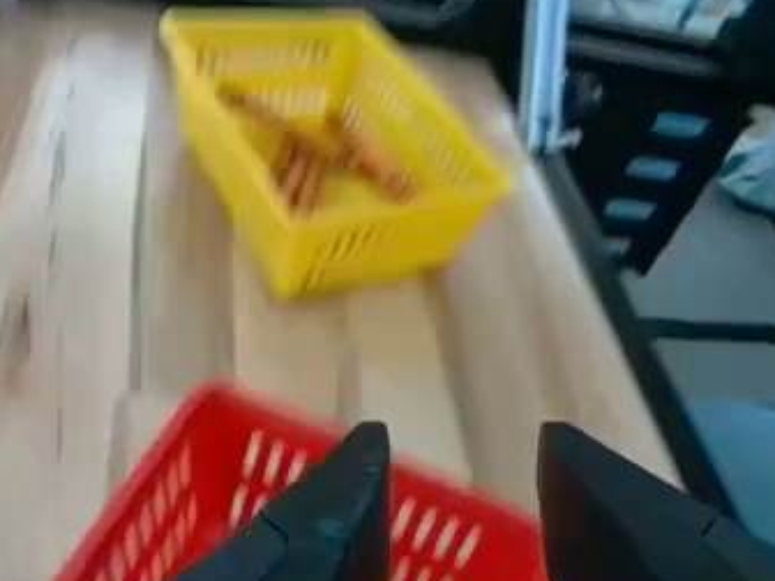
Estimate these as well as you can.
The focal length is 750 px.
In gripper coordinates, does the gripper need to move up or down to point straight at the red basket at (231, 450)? You'd move down.
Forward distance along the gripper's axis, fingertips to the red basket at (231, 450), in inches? I'd say 4.1 in.
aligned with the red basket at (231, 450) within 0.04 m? No.
